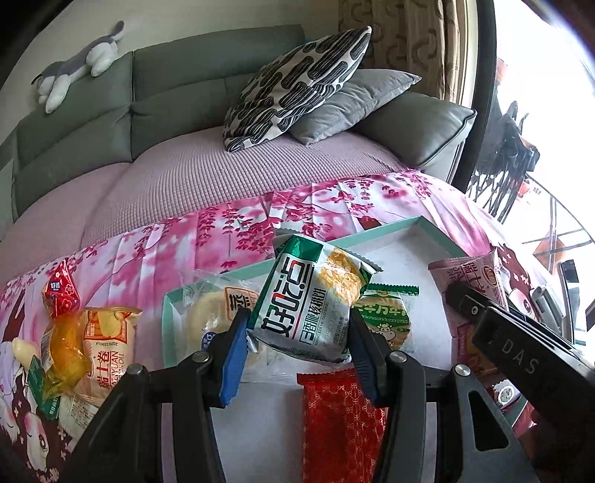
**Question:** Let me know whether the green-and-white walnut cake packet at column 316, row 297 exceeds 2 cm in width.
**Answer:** Yep

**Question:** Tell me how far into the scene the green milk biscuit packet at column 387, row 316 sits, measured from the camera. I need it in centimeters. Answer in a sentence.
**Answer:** The distance between the lens and the green milk biscuit packet at column 387, row 316 is 15.9 cm.

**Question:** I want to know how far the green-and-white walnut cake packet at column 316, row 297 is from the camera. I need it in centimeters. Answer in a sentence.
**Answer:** From the viewpoint of this photo, the green-and-white walnut cake packet at column 316, row 297 is 11.5 cm away.

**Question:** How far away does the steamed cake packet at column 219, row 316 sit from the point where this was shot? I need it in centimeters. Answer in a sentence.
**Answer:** The estimated depth of the steamed cake packet at column 219, row 316 from the camera is 13.0 cm.

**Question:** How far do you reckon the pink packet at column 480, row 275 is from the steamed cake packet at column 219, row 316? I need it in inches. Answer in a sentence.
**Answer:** The pink packet at column 480, row 275 and the steamed cake packet at column 219, row 316 are 6.9 in apart.

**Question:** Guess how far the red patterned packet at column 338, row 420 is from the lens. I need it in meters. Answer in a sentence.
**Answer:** From the viewpoint of this photo, the red patterned packet at column 338, row 420 is 0.114 m away.

